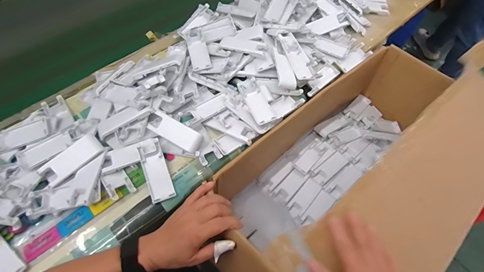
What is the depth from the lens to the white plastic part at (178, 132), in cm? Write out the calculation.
Edge pixels: (150, 121), (198, 148)
True size across the view ≈ 9.9 cm
Size in the image = √((198 - 150)² + (148 - 121)²) = 55 px
Focal length ≈ 280 px
Depth = focal length × true size / size in the image = 280 × 9.9 / 55 = 50.4 cm
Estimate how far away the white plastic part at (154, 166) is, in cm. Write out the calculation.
Edge pixels: (146, 140), (165, 200)
True size across the view ≈ 10.7 cm
Size in the image = √((165 - 146)² + (200 - 140)²) = 63 px
Depth = focal length × true size / size in the image = 280 × 10.7 / 63 = 47.6 cm
